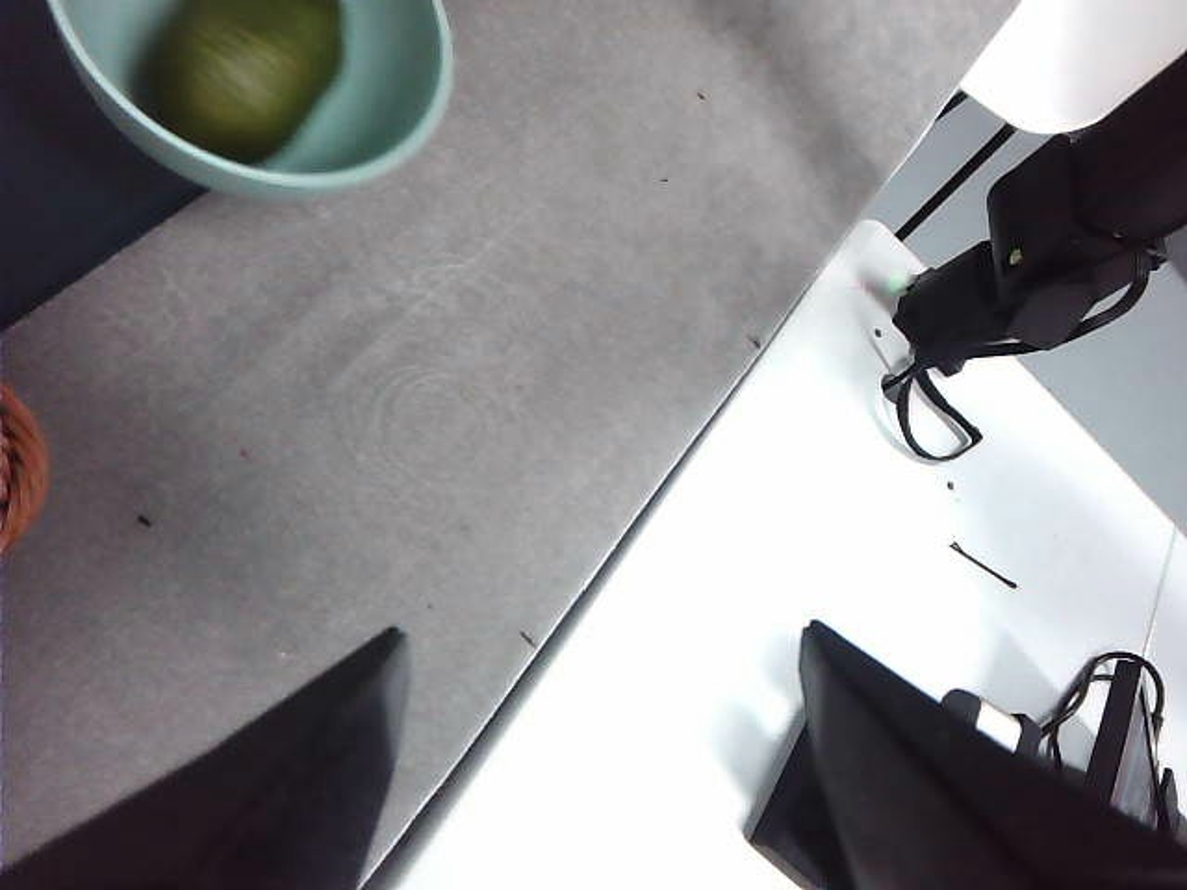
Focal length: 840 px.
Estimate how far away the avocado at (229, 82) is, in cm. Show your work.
True size: about 7.3 cm
Edges: (140, 82), (331, 82)
Apparent size = 331 - 140 = 191 px
Distance = focal length * true size / apparent size = 840 * 7.3 / 191 = 32.1 cm
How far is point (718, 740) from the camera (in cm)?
40.2
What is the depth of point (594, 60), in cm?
49.1
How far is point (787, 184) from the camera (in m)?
0.537
